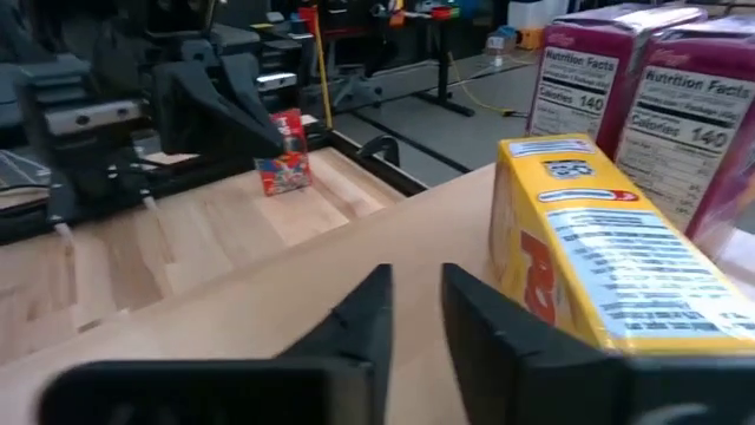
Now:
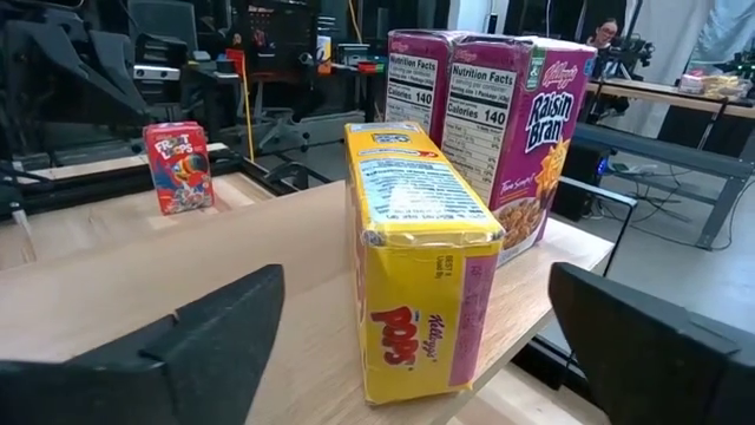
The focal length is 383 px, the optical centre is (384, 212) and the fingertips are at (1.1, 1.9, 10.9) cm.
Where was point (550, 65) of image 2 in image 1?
out of view
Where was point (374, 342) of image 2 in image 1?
out of view
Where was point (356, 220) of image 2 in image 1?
[570, 306]
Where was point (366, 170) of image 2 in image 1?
[561, 231]
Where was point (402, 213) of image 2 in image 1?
[644, 318]
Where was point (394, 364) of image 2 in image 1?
out of view
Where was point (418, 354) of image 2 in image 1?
out of view
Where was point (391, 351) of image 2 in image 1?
out of view
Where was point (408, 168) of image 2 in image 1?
[615, 227]
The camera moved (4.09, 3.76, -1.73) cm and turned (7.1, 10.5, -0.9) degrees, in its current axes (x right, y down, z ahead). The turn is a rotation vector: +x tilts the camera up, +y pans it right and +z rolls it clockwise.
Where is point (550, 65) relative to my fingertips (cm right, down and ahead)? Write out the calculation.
In image 1: out of view, so can't triangulate
Estimated depth ≈ 17.5 cm
Right of the camera = (x − centre x) × depth / focal length = (550 − 384) × 17.5 / 383 = 7.6 cm
Down from the camera = (y − centre y) × depth / focal length = (65 − 212) × 17.5 / 383 = -6.7 cm
From the fingertips = (right, down, depth) − fingertips = (7.6, -6.7, 17.5) − (1.1, 1.9, 10.9) = (6.5, -8.6, 6.6) cm
If I closed now, would that point be between the fingertips? no
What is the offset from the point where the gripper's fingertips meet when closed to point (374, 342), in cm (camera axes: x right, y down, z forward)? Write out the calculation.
In image 1: out of view, so can't triangulate
Estimated depth ≈ 12.0 cm
Right of the camera = (x − centre x) × depth / focal length = (374 − 384) × 12.0 / 383 = -0.3 cm
Down from the camera = (y − centre y) × depth / focal length = (342 − 212) × 12.0 / 383 = 4.1 cm
From the fingertips = (right, down, depth) − fingertips = (-0.3, 4.1, 12.0) − (1.1, 1.9, 10.9) = (-1.4, 2.2, 1.1) cm
If I closed now, would that point be between the fingertips? no
